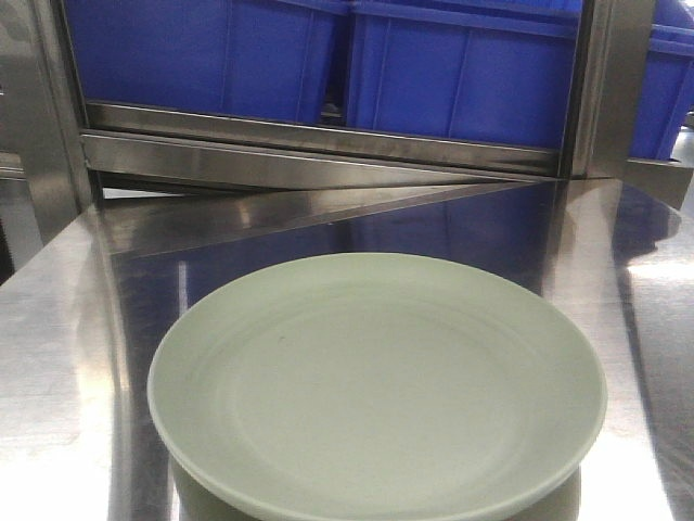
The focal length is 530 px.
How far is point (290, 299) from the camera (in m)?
0.366
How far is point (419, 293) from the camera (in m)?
0.368
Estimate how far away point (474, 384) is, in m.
0.286
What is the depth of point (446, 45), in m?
0.660
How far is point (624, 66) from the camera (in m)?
0.605
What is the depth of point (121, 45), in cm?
65.7
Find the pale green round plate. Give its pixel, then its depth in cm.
(343, 385), 28.6 cm
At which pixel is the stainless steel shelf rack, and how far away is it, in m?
(179, 200), 0.668 m
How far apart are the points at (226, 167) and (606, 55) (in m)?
0.446
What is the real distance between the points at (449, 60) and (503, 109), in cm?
9.6
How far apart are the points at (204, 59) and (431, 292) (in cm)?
48.6
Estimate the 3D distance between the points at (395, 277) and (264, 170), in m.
0.296
